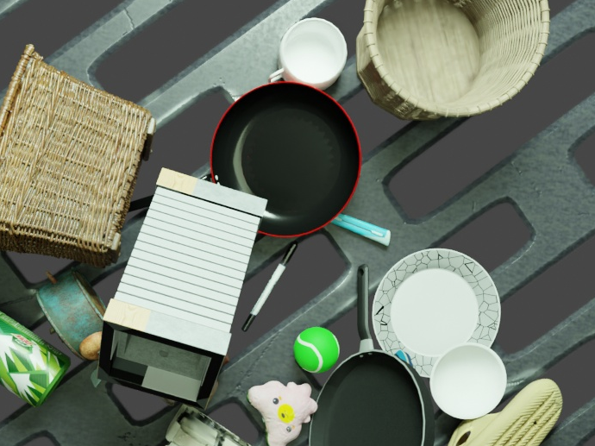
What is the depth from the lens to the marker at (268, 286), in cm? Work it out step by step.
Opposite edges: (296, 240), (244, 331)
Physical size across the view ≈ 15.3 cm
Size in pixels = √((296 - 244)² + (331 - 240)²) = 105 px
Focal length ≈ 790 px
Distance = focal length · physical size / size in pixels = 790 · 15.3 / 105 = 115.1 cm
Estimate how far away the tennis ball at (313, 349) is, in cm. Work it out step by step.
Opposite edges: (316, 326), (316, 373)
Physical size across the view ≈ 6.8 cm
Size in pixels = 373 - 326 = 47 px
Distance = focal length · physical size / size in pixels = 790 · 6.8 / 47 = 114.3 cm
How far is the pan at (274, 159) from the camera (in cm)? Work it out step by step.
Opposite edges: (209, 159), (362, 159)
Physical size across the view ≈ 21.5 cm
Size in pixels = 362 - 209 = 153 px
Distance = focal length · physical size / size in pixels = 790 · 21.5 / 153 = 111.0 cm
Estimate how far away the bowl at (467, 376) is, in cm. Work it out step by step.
Opposite edges: (467, 342), (467, 420)
Physical size across the view ≈ 11.2 cm
Size in pixels = 420 - 342 = 78 px
Distance = focal length · physical size / size in pixels = 790 · 11.2 / 78 = 113.4 cm
